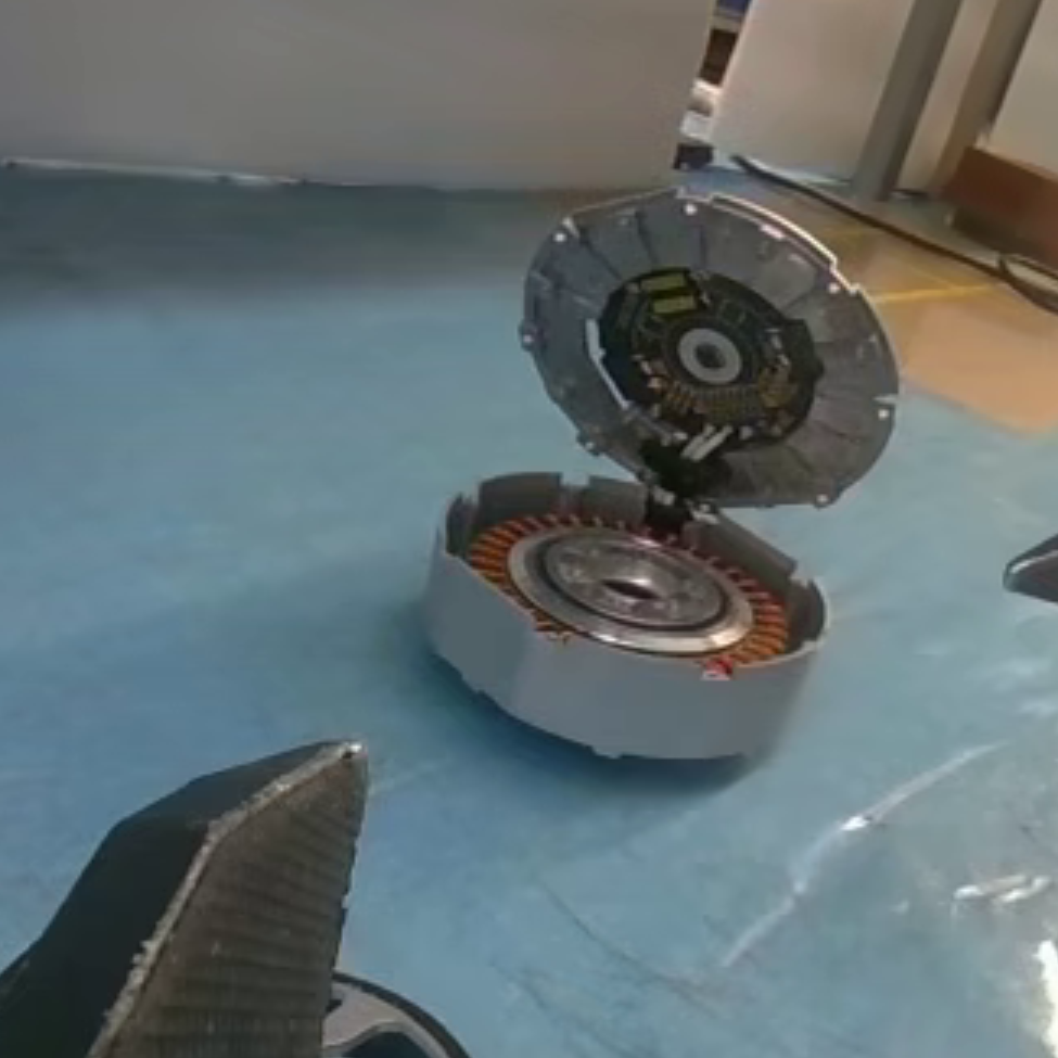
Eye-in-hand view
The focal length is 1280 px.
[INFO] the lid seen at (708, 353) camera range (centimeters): 30
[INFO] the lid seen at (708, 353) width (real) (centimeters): 9
